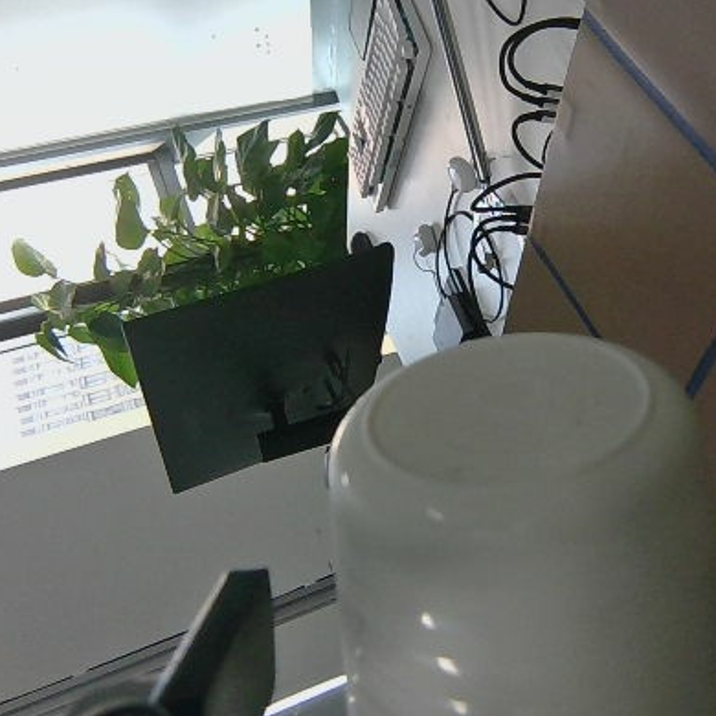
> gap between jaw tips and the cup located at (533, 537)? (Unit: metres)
approximately 0.022m
